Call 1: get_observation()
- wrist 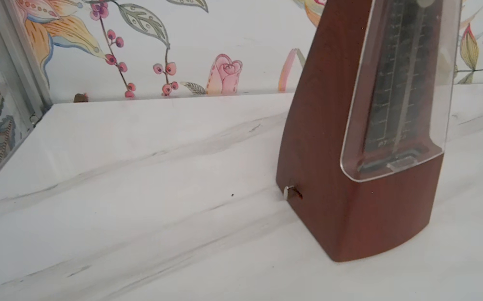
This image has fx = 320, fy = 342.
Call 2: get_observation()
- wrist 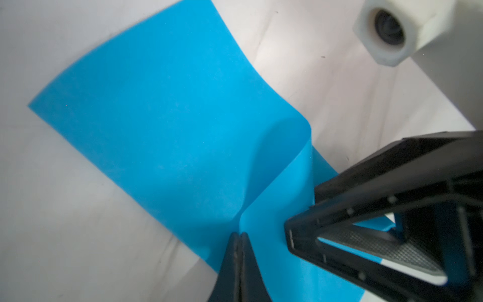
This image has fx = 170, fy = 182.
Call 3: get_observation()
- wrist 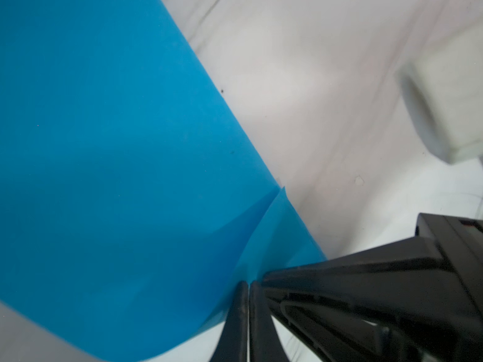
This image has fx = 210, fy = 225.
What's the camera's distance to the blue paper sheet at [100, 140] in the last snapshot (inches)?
approximately 3.0 inches

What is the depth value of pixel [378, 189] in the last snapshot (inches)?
approximately 6.1 inches

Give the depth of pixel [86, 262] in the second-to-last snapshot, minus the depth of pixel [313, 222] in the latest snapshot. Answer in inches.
-2.1 inches

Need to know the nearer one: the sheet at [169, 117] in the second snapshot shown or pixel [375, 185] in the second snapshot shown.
pixel [375, 185] in the second snapshot shown

